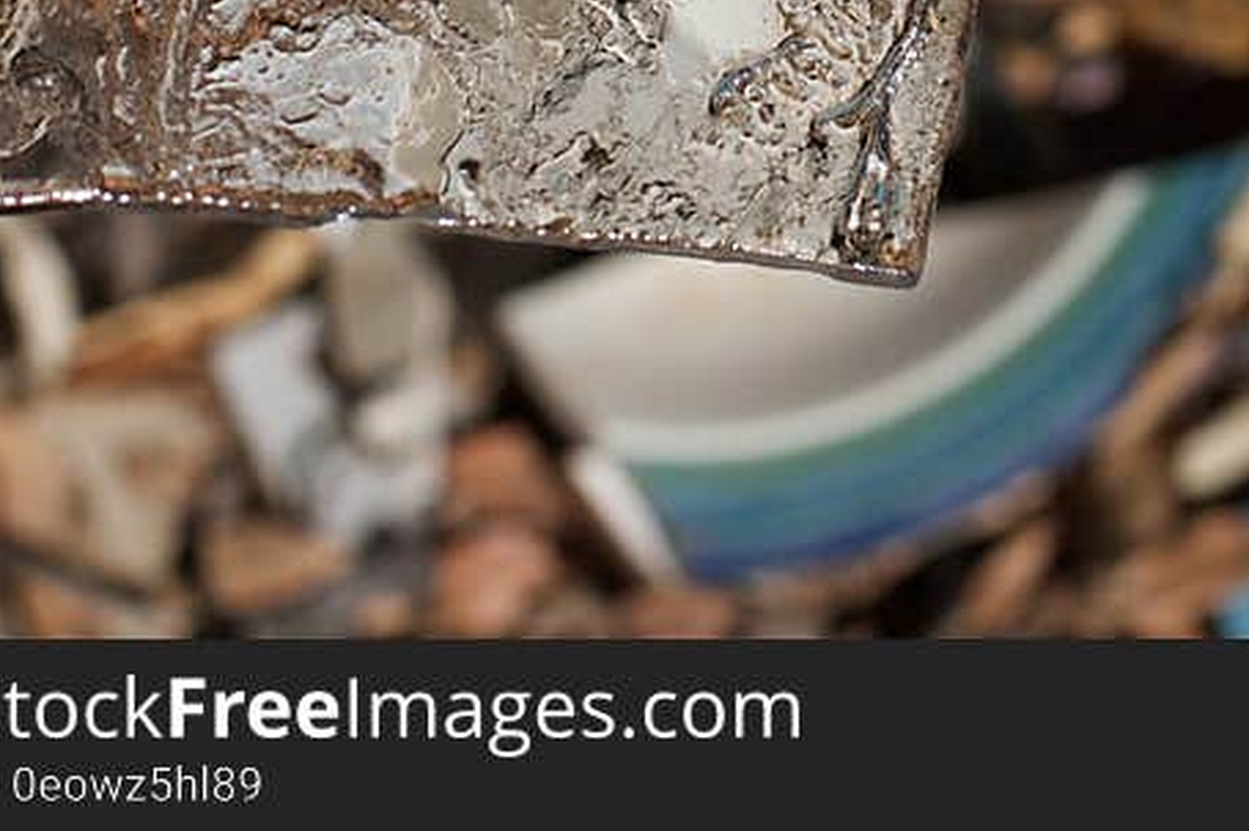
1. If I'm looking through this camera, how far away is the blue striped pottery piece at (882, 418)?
17.4 inches
